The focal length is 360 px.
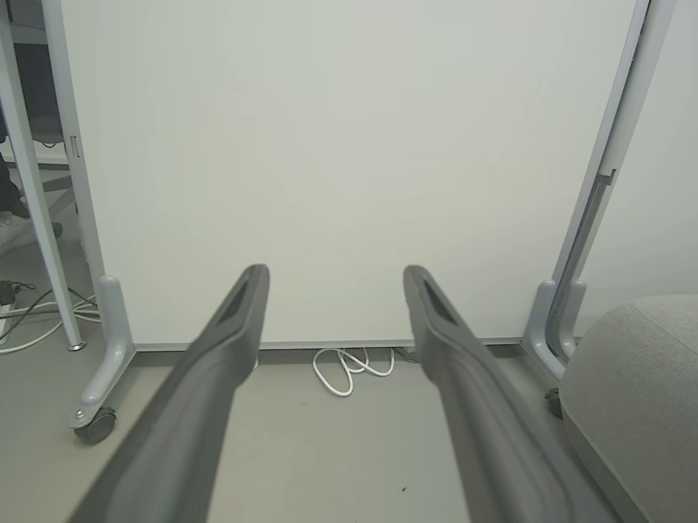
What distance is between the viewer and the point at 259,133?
2.036 ft

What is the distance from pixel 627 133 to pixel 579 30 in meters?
0.233

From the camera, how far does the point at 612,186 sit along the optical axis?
736 millimetres

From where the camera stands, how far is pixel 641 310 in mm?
545

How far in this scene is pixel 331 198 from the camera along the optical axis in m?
0.685

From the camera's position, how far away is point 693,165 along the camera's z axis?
0.733 metres

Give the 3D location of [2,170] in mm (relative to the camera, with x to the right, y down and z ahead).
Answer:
(-1276, -336, 1244)

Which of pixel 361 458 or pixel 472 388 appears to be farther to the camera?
pixel 361 458

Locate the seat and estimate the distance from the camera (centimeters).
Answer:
(668, 392), 44.9 centimeters

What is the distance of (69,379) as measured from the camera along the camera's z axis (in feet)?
2.536

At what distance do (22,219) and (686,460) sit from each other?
201.2 cm

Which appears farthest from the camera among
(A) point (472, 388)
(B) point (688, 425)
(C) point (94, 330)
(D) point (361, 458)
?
(C) point (94, 330)

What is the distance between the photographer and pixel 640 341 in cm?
50.8

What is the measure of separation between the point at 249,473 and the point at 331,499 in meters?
0.148

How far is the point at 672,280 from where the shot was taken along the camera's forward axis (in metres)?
0.868

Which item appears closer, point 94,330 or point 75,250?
point 94,330

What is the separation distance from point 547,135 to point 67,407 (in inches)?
43.29

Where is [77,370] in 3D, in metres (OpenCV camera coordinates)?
(-0.618, 0.250, 0.798)
